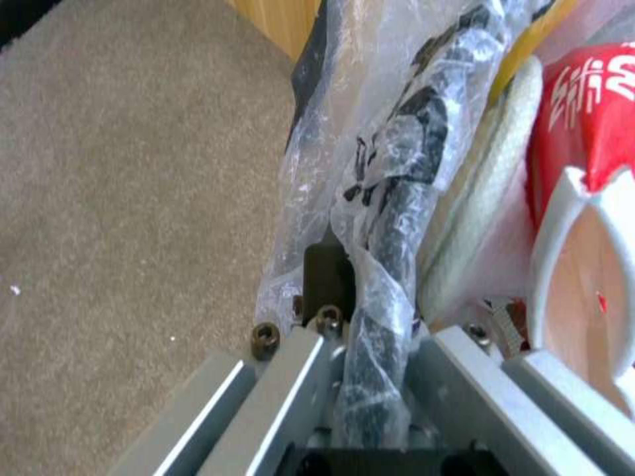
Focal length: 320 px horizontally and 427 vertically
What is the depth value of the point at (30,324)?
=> roughly 38.0 cm
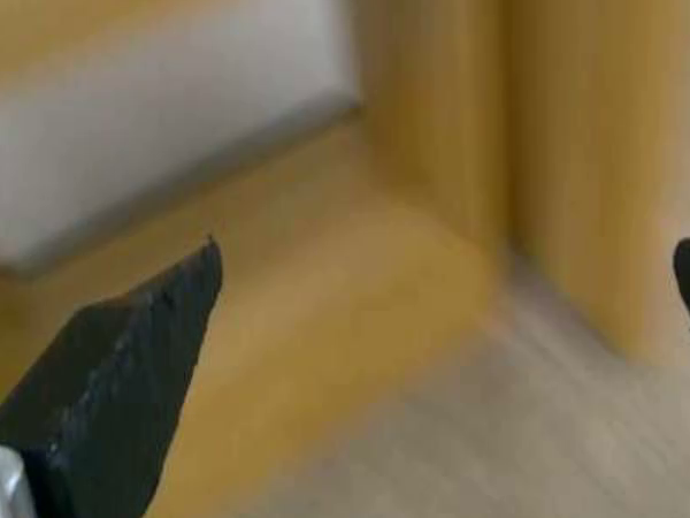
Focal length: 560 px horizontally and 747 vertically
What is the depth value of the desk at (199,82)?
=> roughly 99.2 cm
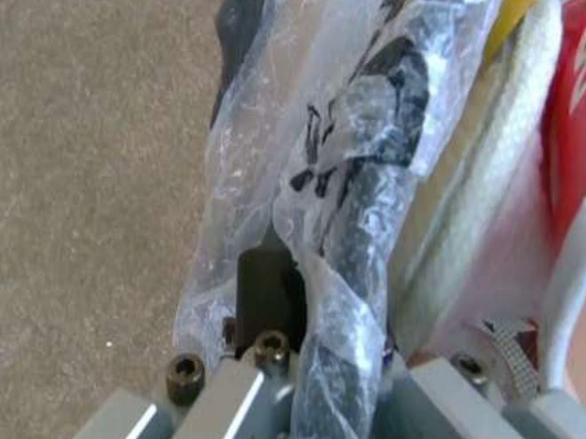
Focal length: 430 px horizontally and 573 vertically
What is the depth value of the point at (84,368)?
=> roughly 35.5 cm
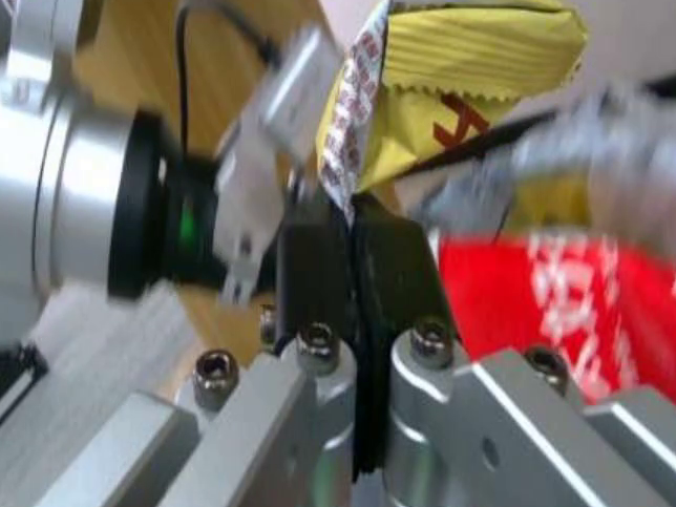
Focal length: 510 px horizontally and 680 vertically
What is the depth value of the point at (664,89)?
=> roughly 81.4 cm
